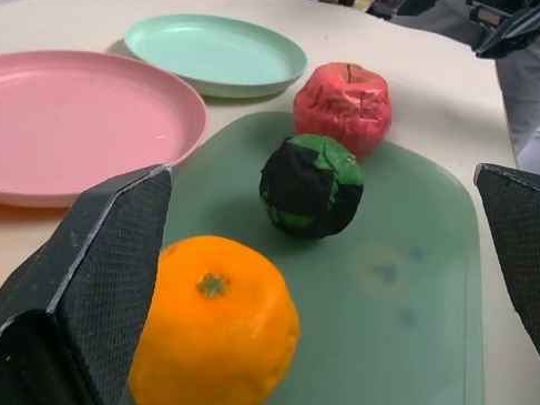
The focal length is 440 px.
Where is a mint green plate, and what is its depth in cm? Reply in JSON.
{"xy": [226, 57], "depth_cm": 48.4}
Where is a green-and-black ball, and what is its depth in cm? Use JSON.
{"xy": [311, 178], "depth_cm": 23.4}
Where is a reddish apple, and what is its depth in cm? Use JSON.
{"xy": [343, 103], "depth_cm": 30.9}
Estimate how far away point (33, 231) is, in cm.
23.3
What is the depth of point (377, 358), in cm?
20.8
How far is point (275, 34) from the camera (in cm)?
53.5
